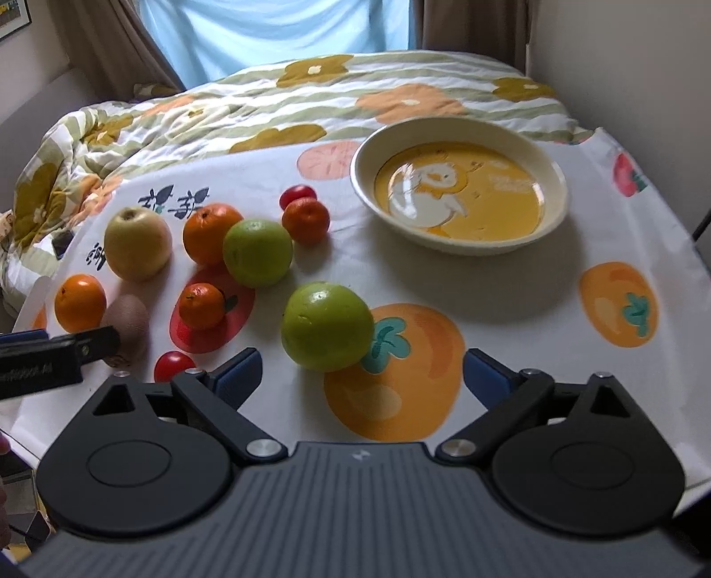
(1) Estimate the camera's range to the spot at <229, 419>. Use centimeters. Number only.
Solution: 6.6
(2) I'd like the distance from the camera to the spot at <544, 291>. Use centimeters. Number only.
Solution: 22.9
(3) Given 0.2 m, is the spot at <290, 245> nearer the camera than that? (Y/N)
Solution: N.
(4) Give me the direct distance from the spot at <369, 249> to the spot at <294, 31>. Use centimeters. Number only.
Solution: 152.8
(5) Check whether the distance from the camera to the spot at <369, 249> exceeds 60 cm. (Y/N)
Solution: N.
